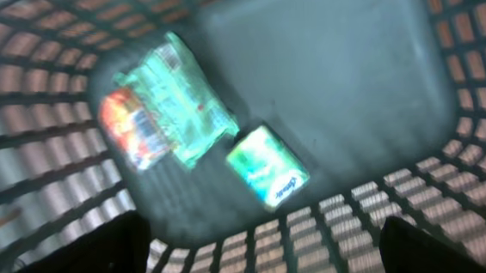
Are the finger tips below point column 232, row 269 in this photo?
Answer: No.
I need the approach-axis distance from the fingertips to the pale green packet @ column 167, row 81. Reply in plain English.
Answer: Still 20.3 cm.
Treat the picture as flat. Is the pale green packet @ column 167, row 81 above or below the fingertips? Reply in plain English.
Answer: In the picture, the pale green packet @ column 167, row 81 is above the fingertips.
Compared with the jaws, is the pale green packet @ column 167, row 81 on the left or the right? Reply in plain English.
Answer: Left, as far as I can tell.
